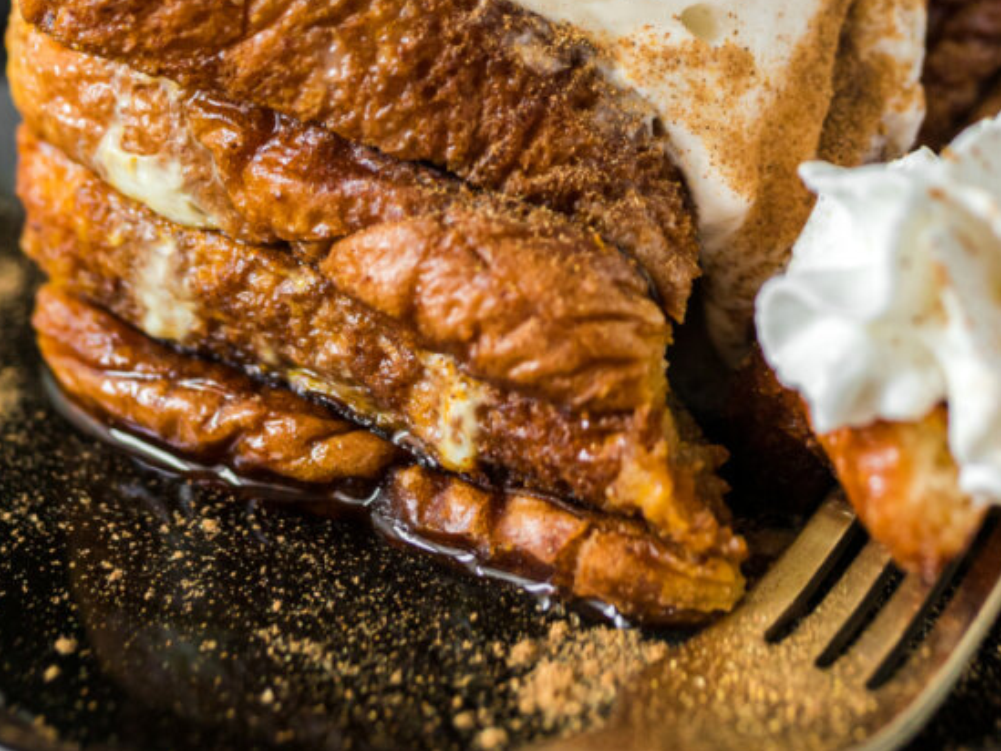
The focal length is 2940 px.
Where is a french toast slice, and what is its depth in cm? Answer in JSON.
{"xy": [378, 356], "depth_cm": 28.6}
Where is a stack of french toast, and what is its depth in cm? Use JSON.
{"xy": [449, 205], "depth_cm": 27.7}
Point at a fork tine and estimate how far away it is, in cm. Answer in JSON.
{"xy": [928, 653], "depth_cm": 25.7}
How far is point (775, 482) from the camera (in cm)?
28.3
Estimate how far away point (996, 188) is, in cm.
26.5
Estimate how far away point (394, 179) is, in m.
0.28
